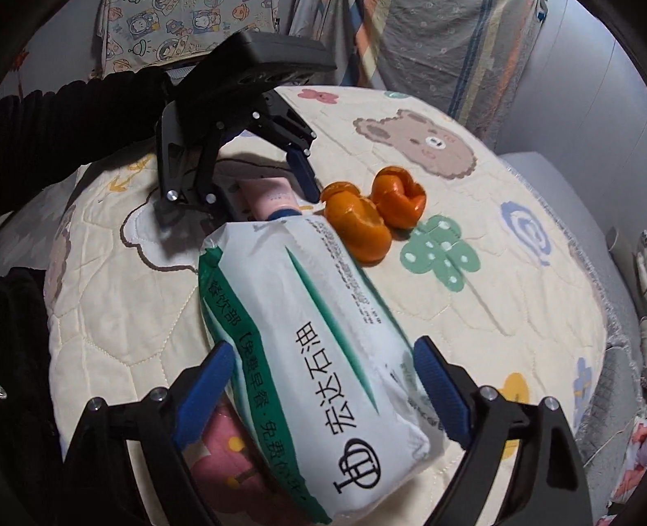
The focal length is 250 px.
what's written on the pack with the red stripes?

The stripes on the pack are green, not red, and it has Chinese characters printed on it.

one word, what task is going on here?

Grasping

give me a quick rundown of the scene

A white and green plastic pack with Chinese text lies on a cream quilted cover printed with a bear and flowers. Two shiny orange items and a pink tube are near its far end. Black gripper jaws with blue pads flank the pack, and another black gripper reaches in from the left.

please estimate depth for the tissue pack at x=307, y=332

Its depth is about 9.3 cm.

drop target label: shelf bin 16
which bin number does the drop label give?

The label gives bin 16.

